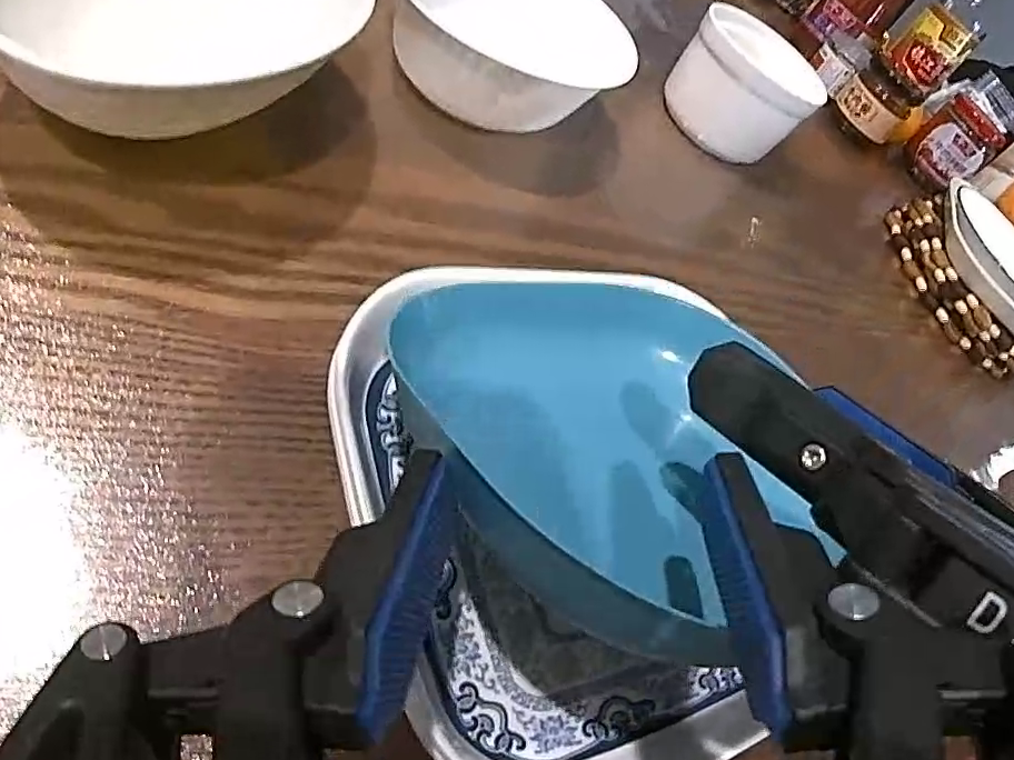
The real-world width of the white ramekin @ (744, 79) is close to 7 cm.
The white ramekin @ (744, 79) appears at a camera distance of 33 cm.
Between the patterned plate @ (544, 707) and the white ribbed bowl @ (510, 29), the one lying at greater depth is the white ribbed bowl.
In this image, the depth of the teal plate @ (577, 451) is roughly 16 cm.
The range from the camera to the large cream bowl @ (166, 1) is 20 cm.
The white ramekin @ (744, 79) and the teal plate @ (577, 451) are 24 cm apart.
